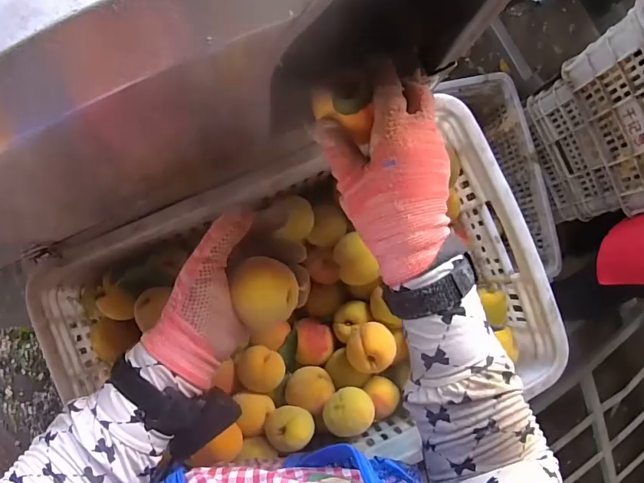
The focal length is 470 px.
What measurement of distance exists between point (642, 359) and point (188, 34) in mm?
2231

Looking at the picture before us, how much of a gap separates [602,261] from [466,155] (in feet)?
1.674

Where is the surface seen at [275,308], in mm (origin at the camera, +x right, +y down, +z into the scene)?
(-35, 52, 360)

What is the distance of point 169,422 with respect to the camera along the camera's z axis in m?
0.331

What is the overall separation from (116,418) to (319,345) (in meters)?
0.318

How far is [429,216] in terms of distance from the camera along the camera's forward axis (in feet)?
1.064

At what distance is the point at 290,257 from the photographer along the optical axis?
406 millimetres

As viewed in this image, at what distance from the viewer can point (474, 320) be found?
330 millimetres

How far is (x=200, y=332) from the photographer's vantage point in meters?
0.340

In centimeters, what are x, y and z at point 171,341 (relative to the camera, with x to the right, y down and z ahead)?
(-10.9, 7.5, 33.0)

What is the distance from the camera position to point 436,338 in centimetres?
32.7

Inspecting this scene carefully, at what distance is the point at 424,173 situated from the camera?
31.5 cm

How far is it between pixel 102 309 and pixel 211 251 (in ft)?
0.794

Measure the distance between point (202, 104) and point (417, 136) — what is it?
0.144m

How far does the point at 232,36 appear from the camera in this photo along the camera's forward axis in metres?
0.202

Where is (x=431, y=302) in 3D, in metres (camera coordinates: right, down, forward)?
(0.076, 0.043, 0.321)

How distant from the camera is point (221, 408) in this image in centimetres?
37.4

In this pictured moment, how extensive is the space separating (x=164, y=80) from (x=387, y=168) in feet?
0.524
